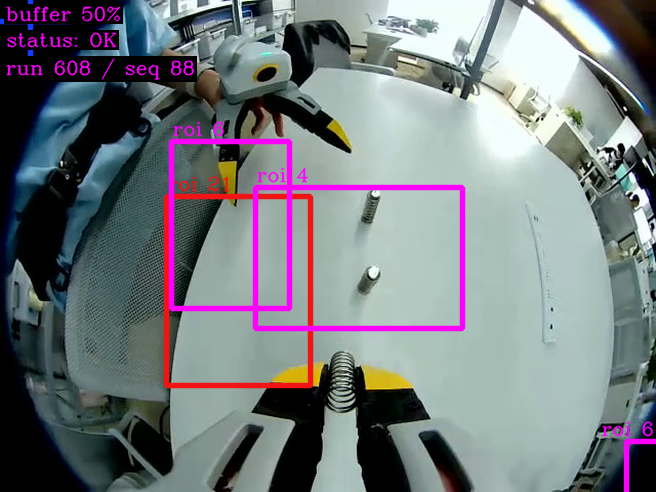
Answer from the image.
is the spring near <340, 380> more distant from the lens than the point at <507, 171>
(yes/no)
No.
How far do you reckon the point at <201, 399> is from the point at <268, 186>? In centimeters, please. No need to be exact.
Straight line: 32 cm.
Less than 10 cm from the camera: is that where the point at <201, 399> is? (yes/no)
No.
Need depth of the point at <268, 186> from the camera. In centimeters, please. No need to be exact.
Around 31 cm.
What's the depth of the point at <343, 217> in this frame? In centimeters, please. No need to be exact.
It's 29 cm away.
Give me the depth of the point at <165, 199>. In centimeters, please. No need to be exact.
Estimated at 24 cm.
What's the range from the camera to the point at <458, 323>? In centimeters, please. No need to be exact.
Around 25 cm.
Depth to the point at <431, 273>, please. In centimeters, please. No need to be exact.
About 27 cm.
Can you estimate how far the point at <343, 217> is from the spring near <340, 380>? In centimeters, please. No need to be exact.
23 cm or so.
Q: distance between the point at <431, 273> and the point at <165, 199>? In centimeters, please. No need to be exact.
About 40 cm apart.
